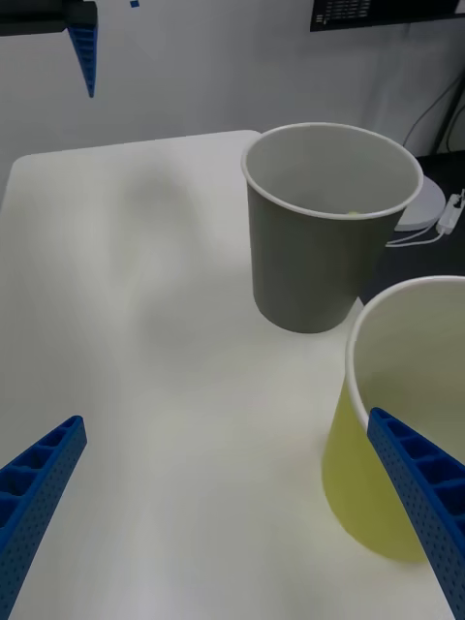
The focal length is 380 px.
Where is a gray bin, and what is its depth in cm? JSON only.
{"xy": [315, 252], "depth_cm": 42.0}
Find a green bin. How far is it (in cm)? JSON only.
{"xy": [382, 484], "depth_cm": 26.4}
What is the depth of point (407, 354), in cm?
37.2
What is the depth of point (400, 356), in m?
0.373
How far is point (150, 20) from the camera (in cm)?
142.1
